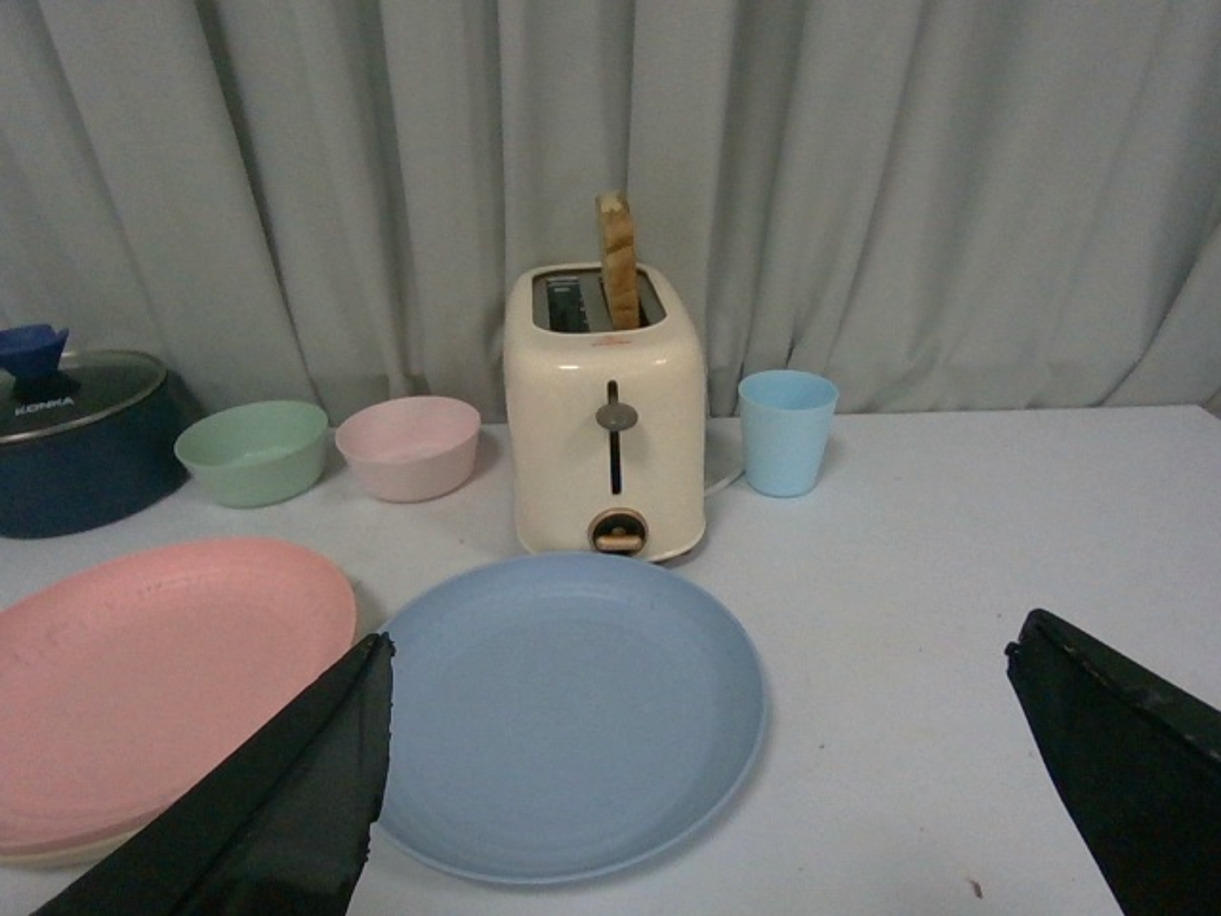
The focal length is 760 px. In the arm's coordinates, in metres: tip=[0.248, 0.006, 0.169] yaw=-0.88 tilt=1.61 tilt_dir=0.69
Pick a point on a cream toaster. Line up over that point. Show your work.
Cream toaster: pixel (607, 411)
Going straight down, the gripper lands: below the picture
Offset right in the picture ≈ -0.016 m
Offset up in the picture ≈ 0.331 m
Picture right, in the arm's axes = (cos(yaw), sin(yaw)) = (cos(-0.88), sin(-0.88)) = (0.637, -0.771)
Picture up, in the arm's axes = (-sin(yaw), cos(yaw)) = (0.771, 0.637)
Move = offset right · picture right + offset up · picture up = -0.016 · (0.637, -0.771) + 0.331 · (0.771, 0.637) = (0.245, 0.223) m
Goal = tip + move = (0.248, 0.006) + (0.245, 0.223) = (0.493, 0.229) m
Length of the move = √(0.245² + 0.223²) = 0.331 m
Lined up to begin with (within 0.02 m)? 0.331 ≥ 0.02, so no
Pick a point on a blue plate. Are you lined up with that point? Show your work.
Blue plate: pixel (579, 716)
Going straight down, the gripper lands: below the picture
Offset right in the picture ≈ -0.035 m
Offset up in the picture ≈ 0.230 m
Picture right, in the arm's axes = (cos(yaw), sin(yaw)) = (cos(-0.88), sin(-0.88)) = (0.637, -0.771)
Picture up, in the arm's axes = (-sin(yaw), cos(yaw)) = (0.771, 0.637)
Move = offset right · picture right + offset up · picture up = -0.035 · (0.637, -0.771) + 0.230 · (0.771, 0.637) = (0.155, 0.173) m
Goal = tip + move = (0.248, 0.006) + (0.155, 0.173) = (0.403, 0.179) m
Length of the move = √(0.155² + 0.173²) = 0.232 m
Lined up (within 0.02 m)? 0.232 ≥ 0.02, so no
